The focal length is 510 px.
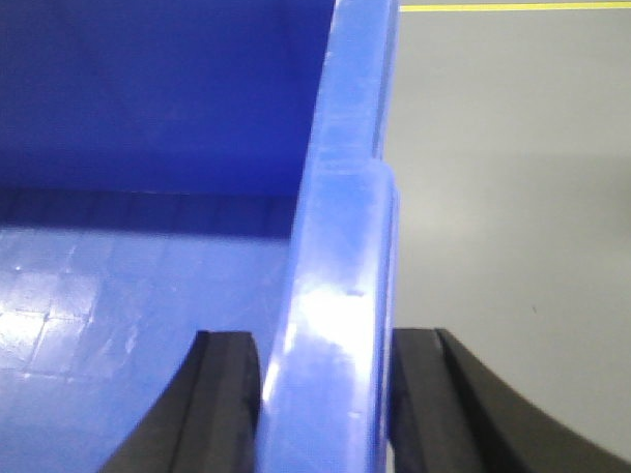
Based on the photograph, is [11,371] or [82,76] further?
[11,371]

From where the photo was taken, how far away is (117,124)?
27.1 centimetres

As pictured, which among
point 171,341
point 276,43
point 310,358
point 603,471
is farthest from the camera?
point 171,341

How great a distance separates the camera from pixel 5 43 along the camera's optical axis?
0.24 m

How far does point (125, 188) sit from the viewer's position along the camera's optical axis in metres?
0.32

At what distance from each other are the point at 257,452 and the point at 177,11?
195 mm

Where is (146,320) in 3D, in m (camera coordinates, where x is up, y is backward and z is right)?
(-0.049, -0.302, -0.099)

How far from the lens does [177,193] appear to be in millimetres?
316

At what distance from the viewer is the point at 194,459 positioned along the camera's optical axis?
74 mm

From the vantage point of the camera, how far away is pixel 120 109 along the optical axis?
25.6 cm

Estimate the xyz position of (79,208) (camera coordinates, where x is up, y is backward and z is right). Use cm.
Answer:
(1.8, -33.5, -15.4)

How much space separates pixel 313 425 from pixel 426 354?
26 mm

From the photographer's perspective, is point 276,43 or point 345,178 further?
point 276,43

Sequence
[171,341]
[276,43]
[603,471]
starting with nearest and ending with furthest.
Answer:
1. [603,471]
2. [276,43]
3. [171,341]

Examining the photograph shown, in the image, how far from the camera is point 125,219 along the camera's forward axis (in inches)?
12.83

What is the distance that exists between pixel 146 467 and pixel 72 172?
0.28m

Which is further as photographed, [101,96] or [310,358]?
[101,96]

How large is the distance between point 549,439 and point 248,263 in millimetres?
250

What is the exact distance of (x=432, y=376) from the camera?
0.312 feet

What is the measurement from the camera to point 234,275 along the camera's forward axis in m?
0.31

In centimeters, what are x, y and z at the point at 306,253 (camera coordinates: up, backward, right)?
(-0.4, -11.5, -0.2)

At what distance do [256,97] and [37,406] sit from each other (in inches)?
8.03

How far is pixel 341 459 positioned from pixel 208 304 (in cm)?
20.6
